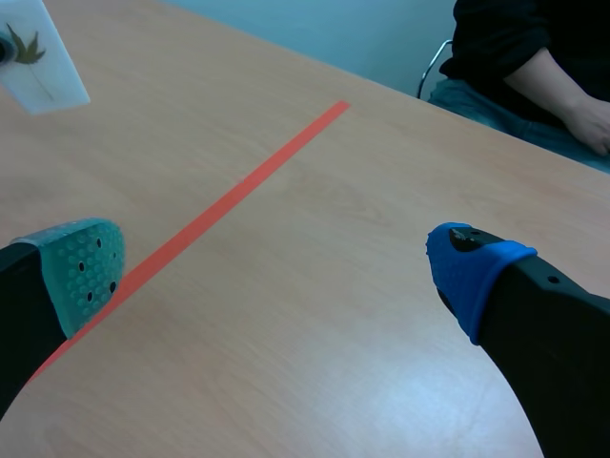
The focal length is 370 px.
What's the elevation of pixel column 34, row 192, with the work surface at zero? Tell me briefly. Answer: Its height is 0.000 m.
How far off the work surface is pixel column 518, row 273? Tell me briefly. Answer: It's 0.246 m up.
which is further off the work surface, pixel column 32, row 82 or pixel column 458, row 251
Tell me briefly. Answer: Pixel column 458, row 251 is higher.
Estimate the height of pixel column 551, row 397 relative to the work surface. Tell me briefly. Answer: It's 0.237 m up.
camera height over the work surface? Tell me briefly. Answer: It's 0.307 m up.
